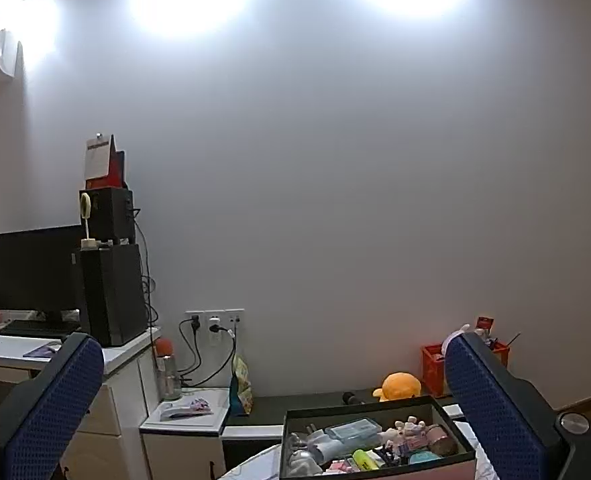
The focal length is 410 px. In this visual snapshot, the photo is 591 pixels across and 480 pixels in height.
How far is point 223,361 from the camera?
165.5cm

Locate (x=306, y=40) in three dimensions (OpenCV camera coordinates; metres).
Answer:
(0.056, -0.869, 1.661)

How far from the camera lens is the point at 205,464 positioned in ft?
4.24

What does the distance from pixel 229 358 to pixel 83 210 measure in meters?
0.83

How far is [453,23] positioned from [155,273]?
177.0cm

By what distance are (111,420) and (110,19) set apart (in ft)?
5.85

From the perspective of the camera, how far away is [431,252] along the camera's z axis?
5.450 feet

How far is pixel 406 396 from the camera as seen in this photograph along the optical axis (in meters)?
1.36

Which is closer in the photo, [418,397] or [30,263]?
[418,397]

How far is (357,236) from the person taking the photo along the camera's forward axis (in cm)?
166.2

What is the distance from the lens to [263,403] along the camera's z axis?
62.69 inches

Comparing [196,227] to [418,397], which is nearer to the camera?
[418,397]

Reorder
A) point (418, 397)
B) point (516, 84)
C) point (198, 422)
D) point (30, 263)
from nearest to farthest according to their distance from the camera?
1. point (418, 397)
2. point (198, 422)
3. point (30, 263)
4. point (516, 84)

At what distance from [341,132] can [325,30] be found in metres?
0.48

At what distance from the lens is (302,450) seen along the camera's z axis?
0.58 metres

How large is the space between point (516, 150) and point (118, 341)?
1.83 metres

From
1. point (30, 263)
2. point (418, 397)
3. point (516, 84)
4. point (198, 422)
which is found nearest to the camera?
point (418, 397)

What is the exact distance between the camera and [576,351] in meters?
1.65

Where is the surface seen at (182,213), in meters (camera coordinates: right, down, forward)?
(-0.470, -0.108, 1.670)

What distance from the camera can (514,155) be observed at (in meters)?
1.66

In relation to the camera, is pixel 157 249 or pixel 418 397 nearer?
pixel 418 397

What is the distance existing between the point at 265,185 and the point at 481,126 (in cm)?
99.5

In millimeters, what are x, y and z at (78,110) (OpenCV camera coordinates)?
(-1018, -600, 1683)
